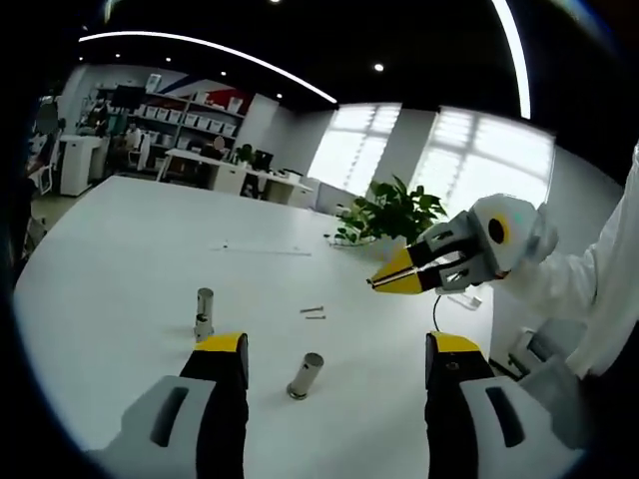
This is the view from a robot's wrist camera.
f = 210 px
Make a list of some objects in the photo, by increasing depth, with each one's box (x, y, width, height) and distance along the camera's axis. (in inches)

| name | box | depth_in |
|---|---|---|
| metal cylinder | [194, 288, 20, 54] | 6.5 |
| metal cylinder | [287, 352, 37, 48] | 6.8 |
| green potted plant | [334, 176, 112, 69] | 33.1 |
| white desk | [157, 149, 156, 57] | 96.1 |
| green potted plant | [235, 144, 21, 24] | 113.5 |
| white storage bin | [197, 117, 14, 13] | 139.4 |
| white storage bin | [209, 120, 15, 13] | 148.0 |
| white storage bin | [229, 97, 14, 17] | 149.5 |
| white storage bin | [222, 124, 15, 13] | 157.9 |

